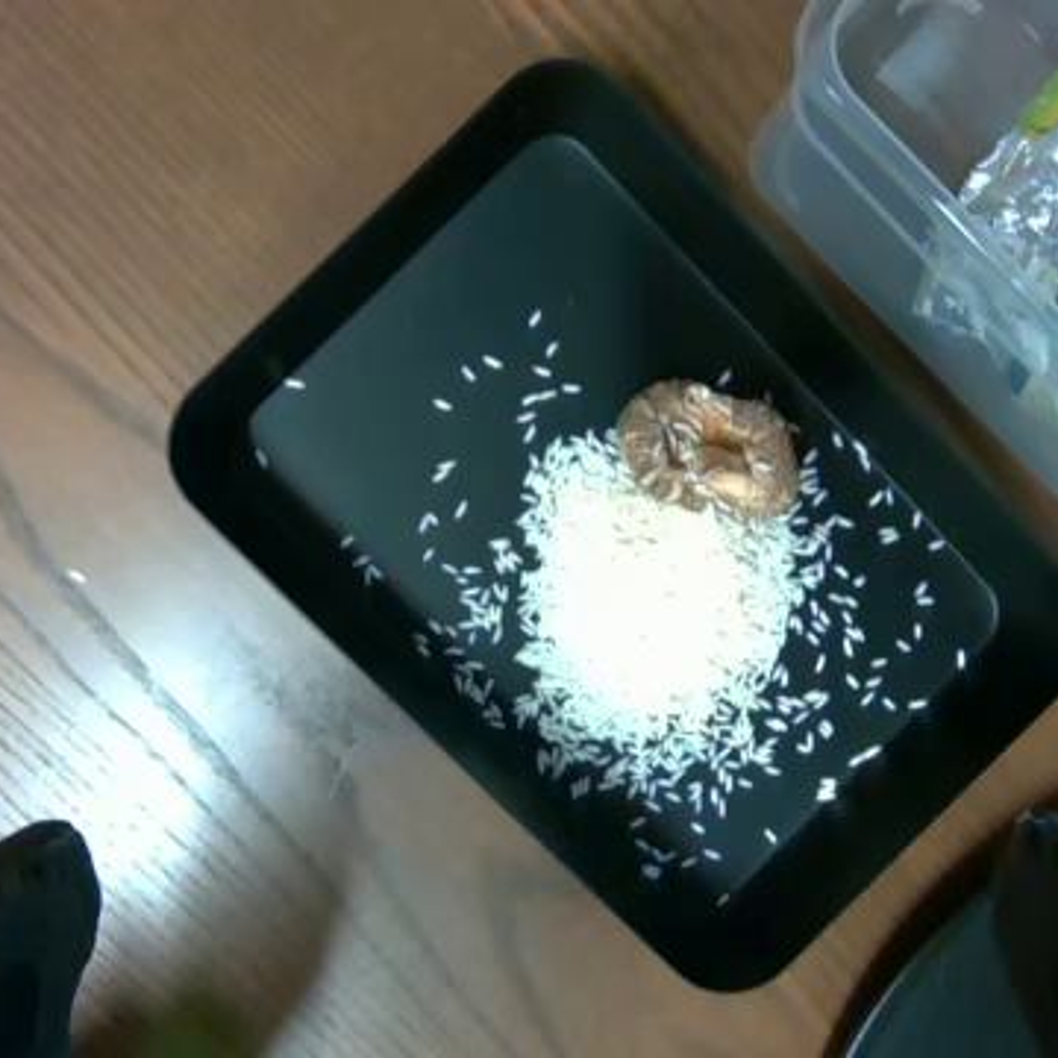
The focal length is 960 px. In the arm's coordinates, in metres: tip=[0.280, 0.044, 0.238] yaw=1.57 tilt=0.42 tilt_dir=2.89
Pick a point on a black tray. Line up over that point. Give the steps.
Black tray: at (556, 254)
Where the gripper would land: (469, 587)
Error right in the picture ≈ 0.030 m
Error up in the picture ≈ 0.117 m
Picture right, in the arm's axes = (cos(yaw), sin(yaw)) = (cos(1.57), sin(1.57)) = (0.001, 1.000)
Picture up, in the arm's axes = (-sin(yaw), cos(yaw)) = (-1.000, 0.001)
Move = error right × picture right + error up × picture up = 0.030 × (0.001, 1.000) + 0.117 × (-1.000, 0.001) = (-0.117, 0.030) m
New position = tip + move = (0.280, 0.044) + (-0.117, 0.030) = (0.163, 0.074) m
Distance to move = √((-0.117)² + 0.030²) = 0.121 m
Lined up before moving (within 0.02 m)? 0.121 ≥ 0.02, so no
